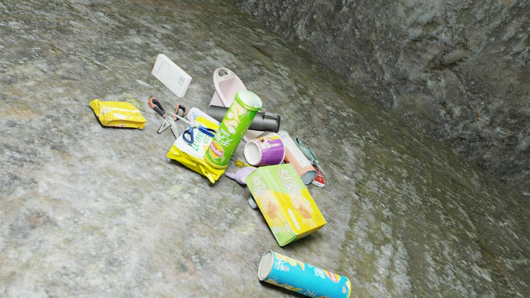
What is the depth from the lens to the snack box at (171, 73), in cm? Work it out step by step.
Edges: (155, 61), (187, 88)
True size across the view ≈ 15.1 cm
Apparent size = sqrt((187 - 155)^2 + (88 - 61)^2) = 42 px
Focal length ≈ 380 px
Depth = focal length * true size / apparent size = 380 * 15.1 / 42 = 136.6 cm
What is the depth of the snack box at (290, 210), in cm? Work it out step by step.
Edges: (264, 166), (303, 237)
True size across the view ≈ 22.5 cm
Apparent size = sqrt((303 - 264)^2 + (237 - 166)^2) = 81 px
Depth = focal length * true size / apparent size = 380 * 22.5 / 81 = 105.6 cm
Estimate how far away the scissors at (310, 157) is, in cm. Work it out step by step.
Edges: (296, 138), (325, 173)
True size across the view ≈ 17.1 cm
Apparent size = sqrt((325 - 296)^2 + (173 - 138)^2) = 45 px
Depth = focal length * true size / apparent size = 380 * 17.1 / 45 = 144.4 cm
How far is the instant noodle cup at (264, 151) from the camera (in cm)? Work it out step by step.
Edges: (244, 149), (284, 149)
True size across the view ≈ 13.3 cm
Apparent size = 284 - 244 = 40 px
Depth = focal length * true size / apparent size = 380 * 13.3 / 40 = 126.3 cm
